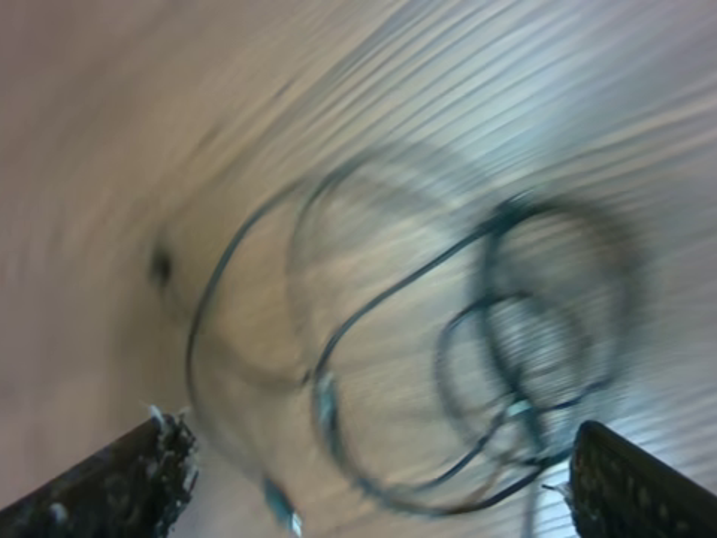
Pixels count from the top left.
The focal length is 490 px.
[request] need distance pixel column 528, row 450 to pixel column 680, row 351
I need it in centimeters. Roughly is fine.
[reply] approx. 11 centimeters
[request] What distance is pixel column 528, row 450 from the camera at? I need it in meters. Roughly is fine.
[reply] approx. 0.32 meters
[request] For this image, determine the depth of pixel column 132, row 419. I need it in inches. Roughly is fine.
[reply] approx. 18 inches
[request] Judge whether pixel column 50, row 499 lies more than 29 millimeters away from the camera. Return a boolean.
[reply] true
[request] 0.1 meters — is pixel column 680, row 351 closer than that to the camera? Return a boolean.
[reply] false
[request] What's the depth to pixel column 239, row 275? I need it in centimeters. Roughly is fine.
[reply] approx. 37 centimeters
